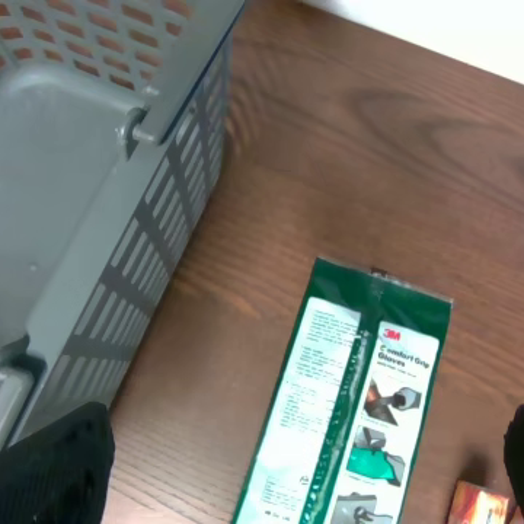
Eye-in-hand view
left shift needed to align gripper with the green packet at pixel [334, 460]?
no
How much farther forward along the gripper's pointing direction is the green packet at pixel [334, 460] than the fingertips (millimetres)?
217mm
